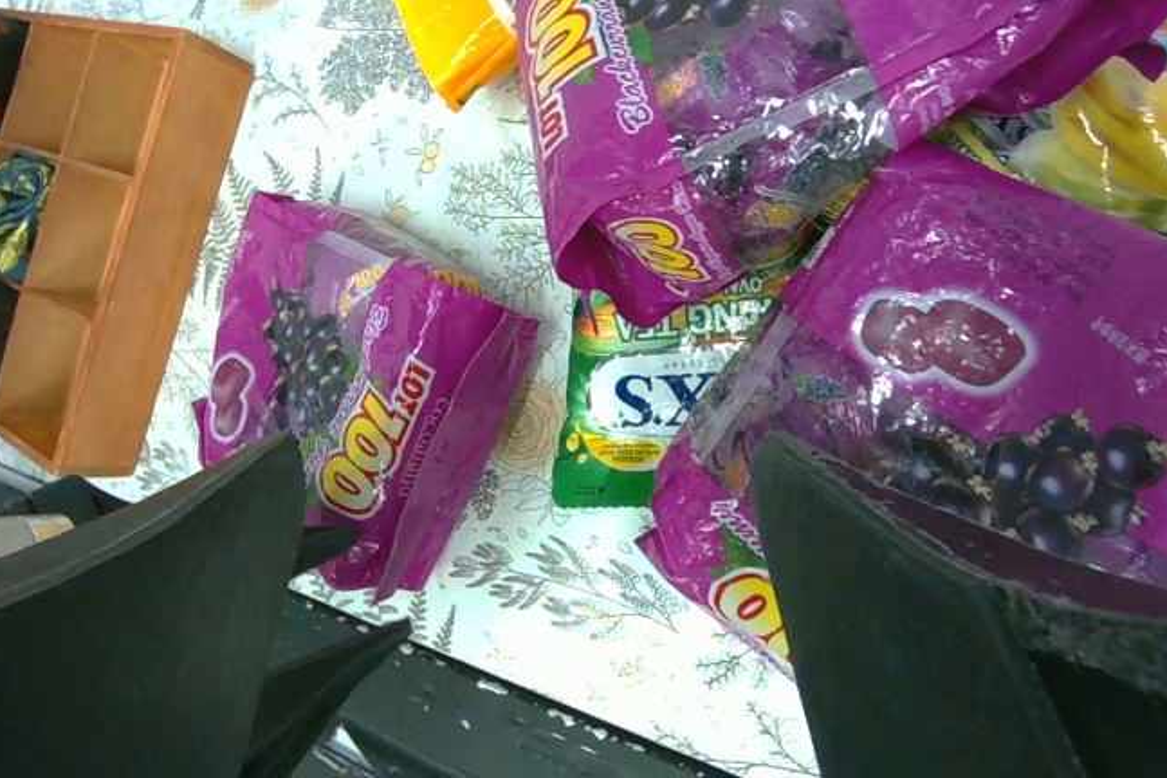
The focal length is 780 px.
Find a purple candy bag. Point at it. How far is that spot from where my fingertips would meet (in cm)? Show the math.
Where the fingertips would meet: at (526, 450), depth ≈ 14.9 cm
Purple candy bag: at (372, 358), depth ≈ 30.7 cm
Ahead = object depth - fingertip depth = 30.7 - 14.9 = 15.8 cm
Right of the fingertips ≈ -6.1 cm
Down from the fingertips ≈ -1.7 cm
Distance = √(ahead² + right² + down²) = √(15.8² + (-6.1)² + (-1.7)²) = 17.0 cm
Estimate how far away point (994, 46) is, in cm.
17.8
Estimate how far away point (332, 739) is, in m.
0.37
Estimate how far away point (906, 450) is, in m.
0.19
